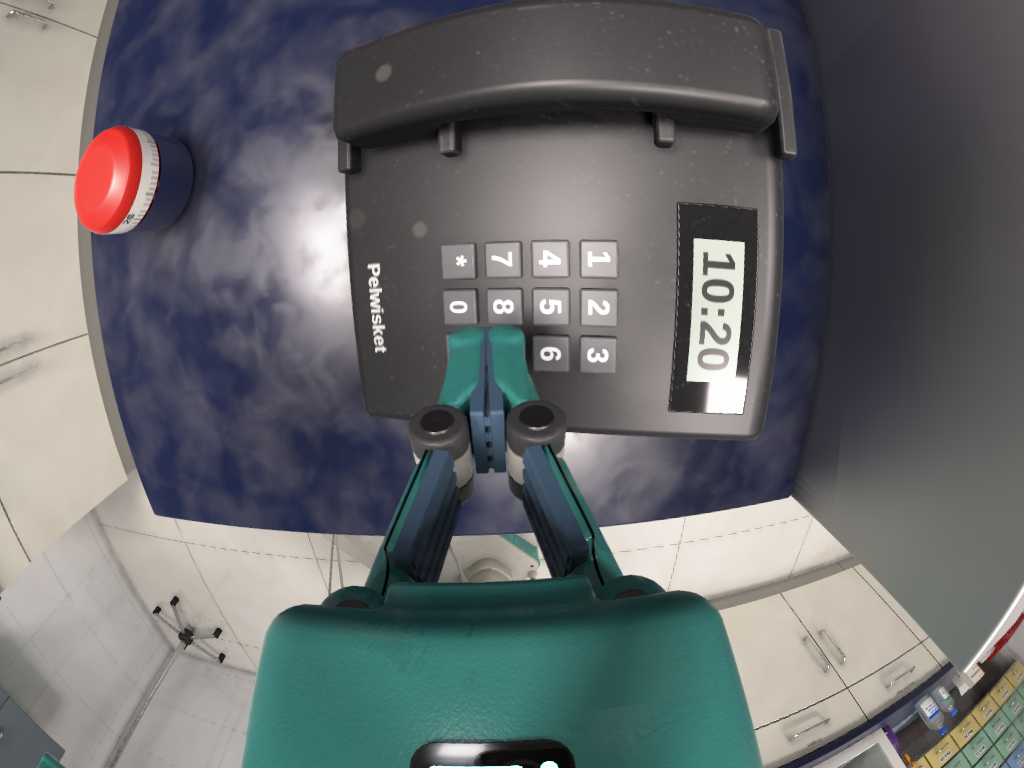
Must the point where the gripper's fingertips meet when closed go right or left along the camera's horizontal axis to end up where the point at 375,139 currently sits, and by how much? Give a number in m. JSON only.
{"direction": "left", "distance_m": 0.050}

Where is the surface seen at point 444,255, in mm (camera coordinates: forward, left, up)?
(175, 29, 56)

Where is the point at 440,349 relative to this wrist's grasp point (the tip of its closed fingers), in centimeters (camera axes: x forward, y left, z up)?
(5.7, 2.5, 1.4)

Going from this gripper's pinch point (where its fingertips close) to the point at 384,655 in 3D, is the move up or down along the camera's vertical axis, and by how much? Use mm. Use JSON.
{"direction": "down", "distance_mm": 37}

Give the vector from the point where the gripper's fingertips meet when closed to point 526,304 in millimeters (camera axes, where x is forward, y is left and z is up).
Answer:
(41, -14, 32)

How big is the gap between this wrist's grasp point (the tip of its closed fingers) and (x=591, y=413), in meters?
0.067

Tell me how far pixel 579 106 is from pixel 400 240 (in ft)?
0.327

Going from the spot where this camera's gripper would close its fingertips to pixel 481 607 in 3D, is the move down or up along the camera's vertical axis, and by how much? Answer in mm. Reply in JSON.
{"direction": "down", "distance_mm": 34}

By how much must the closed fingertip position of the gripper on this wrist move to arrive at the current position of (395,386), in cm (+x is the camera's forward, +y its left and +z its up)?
(6.8, 5.1, -0.3)

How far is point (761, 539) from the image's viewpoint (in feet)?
4.489

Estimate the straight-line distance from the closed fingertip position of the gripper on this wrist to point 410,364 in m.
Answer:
0.075

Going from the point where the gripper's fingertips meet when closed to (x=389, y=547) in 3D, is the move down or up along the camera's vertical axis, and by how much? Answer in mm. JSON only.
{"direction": "down", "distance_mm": 33}

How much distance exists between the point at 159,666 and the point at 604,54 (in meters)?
2.899

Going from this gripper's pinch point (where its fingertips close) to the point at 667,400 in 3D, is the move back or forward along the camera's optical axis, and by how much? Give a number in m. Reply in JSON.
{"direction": "forward", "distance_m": 0.039}

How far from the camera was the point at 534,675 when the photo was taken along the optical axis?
0.143ft

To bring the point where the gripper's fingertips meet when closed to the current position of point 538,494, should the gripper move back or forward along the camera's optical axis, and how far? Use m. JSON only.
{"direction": "back", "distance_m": 0.048}

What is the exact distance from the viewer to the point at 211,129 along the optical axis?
176mm

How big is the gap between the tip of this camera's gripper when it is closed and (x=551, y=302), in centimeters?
5.2

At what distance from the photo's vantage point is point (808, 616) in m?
1.185

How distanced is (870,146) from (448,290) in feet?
0.871
